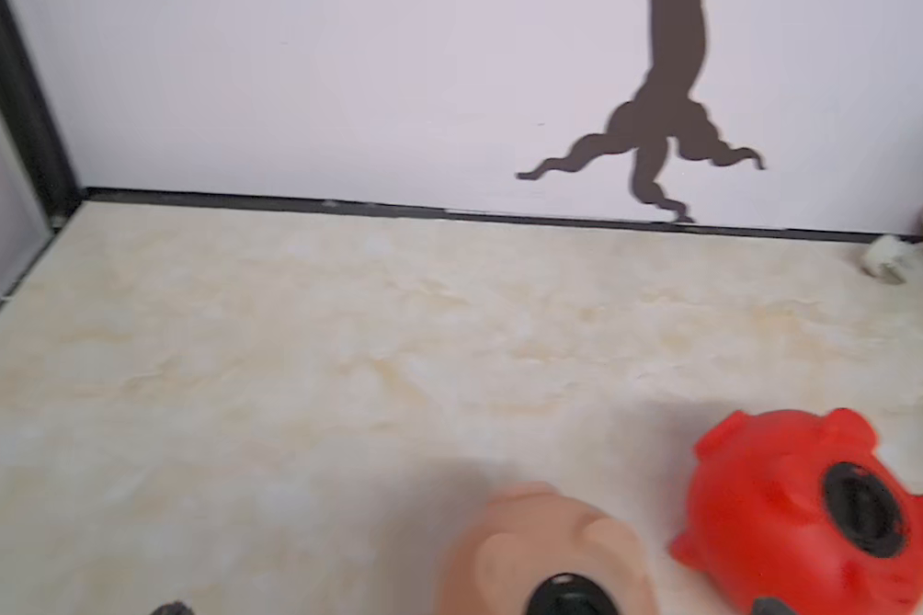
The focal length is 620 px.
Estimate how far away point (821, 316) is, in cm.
55.7
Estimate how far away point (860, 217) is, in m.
0.673
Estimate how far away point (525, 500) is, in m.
0.292
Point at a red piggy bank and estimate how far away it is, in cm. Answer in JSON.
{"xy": [809, 528], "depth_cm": 29.5}
